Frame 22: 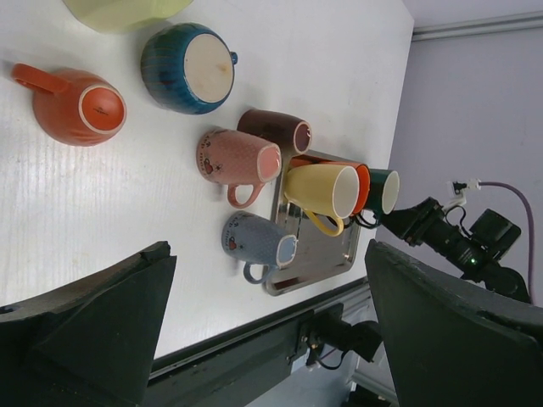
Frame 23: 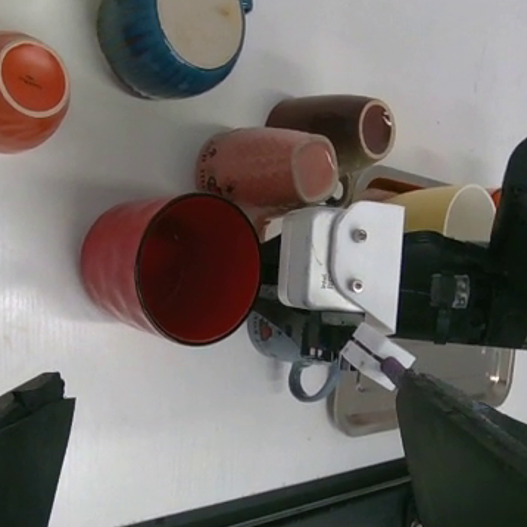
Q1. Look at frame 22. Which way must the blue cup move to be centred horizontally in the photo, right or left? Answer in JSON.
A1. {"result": "right"}

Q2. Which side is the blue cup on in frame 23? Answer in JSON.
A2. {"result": "left"}

